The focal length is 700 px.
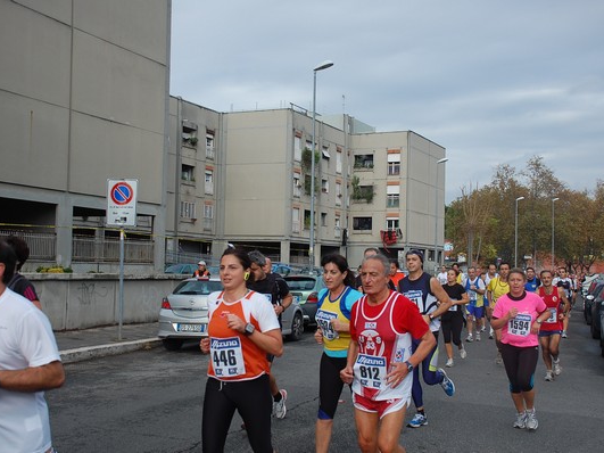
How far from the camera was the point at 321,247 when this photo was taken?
192ft

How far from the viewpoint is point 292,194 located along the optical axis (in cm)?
5284

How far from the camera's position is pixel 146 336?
1585 cm

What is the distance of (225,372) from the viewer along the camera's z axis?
481 centimetres

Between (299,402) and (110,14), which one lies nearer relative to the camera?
(299,402)

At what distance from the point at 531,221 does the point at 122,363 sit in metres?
61.5

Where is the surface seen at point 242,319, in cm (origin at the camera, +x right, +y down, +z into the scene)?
(-40, 63, 480)

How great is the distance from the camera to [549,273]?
11.5 meters

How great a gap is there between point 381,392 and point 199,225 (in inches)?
1807

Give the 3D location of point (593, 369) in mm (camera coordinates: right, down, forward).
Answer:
(5438, 2666, 13232)

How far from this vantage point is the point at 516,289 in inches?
319

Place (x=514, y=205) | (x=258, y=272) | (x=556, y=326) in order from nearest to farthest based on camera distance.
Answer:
(x=258, y=272)
(x=556, y=326)
(x=514, y=205)

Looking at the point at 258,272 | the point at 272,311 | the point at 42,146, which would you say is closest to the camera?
the point at 272,311

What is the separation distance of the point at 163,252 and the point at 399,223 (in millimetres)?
37902

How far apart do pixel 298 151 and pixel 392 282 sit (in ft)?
146

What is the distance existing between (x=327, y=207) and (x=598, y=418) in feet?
161

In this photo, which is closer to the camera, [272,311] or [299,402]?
[272,311]

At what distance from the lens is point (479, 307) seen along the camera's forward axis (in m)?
18.2

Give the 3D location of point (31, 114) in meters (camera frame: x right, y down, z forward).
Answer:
(-8.18, -3.39, 21.19)

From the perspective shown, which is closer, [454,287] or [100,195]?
[454,287]

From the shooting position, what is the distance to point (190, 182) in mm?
49147

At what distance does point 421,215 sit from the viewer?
6375 centimetres

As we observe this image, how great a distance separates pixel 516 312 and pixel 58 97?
18.1m
